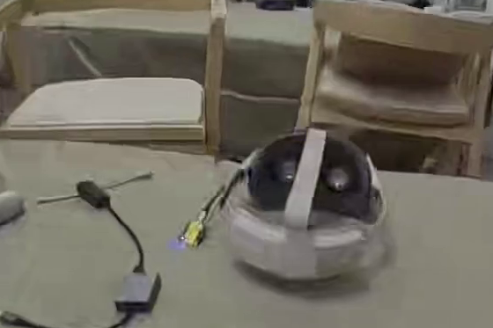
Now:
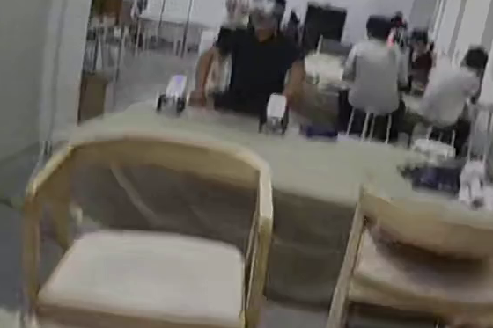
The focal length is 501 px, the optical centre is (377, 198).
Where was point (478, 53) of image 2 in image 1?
out of view
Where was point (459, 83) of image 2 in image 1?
out of view
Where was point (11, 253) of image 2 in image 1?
out of view
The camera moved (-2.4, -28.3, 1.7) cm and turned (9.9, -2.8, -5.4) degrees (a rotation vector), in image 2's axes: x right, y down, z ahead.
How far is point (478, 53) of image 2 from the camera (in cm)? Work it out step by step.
Match in image 1: out of view, so can't triangulate
Depth ≈ 436.4 cm
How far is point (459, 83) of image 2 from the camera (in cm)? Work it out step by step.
Match in image 1: out of view, so can't triangulate
Depth ≈ 433.1 cm
